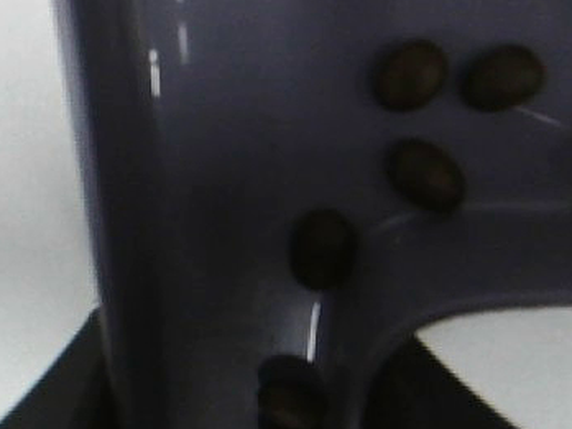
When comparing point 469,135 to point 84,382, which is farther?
point 469,135

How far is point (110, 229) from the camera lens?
0.406 feet

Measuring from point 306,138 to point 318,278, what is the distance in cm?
2.1

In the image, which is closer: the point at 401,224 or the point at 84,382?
the point at 84,382

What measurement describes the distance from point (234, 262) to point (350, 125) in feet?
0.090

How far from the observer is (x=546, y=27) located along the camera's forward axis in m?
0.112

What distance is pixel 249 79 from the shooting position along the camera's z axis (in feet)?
0.382

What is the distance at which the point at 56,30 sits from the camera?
115 millimetres

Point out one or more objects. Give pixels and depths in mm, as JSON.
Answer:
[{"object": "coffee beans", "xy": [419, 78], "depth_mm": 111}]

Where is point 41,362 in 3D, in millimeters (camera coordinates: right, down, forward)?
(-43, 26, 143)

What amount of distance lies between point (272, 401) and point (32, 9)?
0.227 feet

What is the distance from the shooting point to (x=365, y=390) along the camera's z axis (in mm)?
108

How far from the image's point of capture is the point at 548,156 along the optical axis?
0.393 feet

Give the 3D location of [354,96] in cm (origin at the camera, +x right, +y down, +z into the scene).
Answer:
(1.0, -1.7, 11.7)

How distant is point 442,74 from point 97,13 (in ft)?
0.162

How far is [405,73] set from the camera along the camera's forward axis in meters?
0.111

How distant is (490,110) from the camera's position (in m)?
0.115
